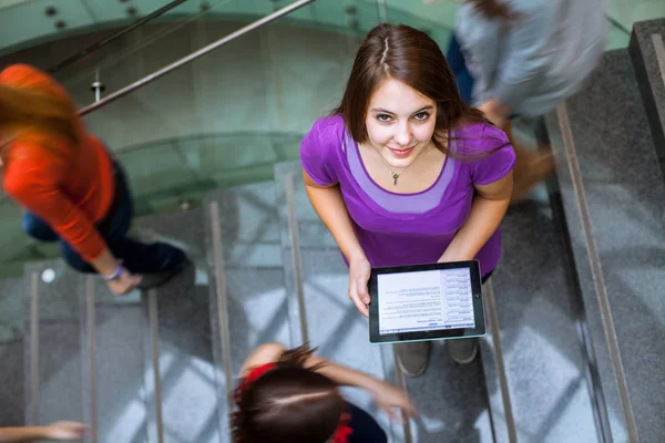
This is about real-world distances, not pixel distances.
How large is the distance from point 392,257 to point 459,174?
0.41 m

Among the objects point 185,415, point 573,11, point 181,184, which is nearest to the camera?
point 573,11

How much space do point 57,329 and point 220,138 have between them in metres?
1.13

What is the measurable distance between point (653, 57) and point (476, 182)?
1.13 meters

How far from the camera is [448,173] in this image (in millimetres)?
1742

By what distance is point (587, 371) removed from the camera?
2.39 meters

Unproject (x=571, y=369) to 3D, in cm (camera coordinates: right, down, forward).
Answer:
(77, 48, 240)

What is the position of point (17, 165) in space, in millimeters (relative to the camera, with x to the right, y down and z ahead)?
(-914, -162, 2146)

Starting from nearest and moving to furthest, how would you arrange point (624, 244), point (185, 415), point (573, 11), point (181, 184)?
point (573, 11) < point (624, 244) < point (185, 415) < point (181, 184)

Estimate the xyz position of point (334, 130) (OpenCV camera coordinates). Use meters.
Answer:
(0.00, -0.22, 1.76)

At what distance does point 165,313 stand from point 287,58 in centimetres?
126

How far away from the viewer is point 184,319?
3.13 meters

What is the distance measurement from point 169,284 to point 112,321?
293 mm

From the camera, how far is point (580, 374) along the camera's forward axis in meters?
2.39

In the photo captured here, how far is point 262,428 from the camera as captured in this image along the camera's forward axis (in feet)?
5.74

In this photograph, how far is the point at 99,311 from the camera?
3203 mm

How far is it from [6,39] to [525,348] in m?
2.74

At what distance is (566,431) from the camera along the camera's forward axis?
2.34 metres

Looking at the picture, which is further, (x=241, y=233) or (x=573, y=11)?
(x=241, y=233)

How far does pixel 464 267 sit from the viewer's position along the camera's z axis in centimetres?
189

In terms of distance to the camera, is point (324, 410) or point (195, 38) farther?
point (195, 38)

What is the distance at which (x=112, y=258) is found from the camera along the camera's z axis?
8.82 feet
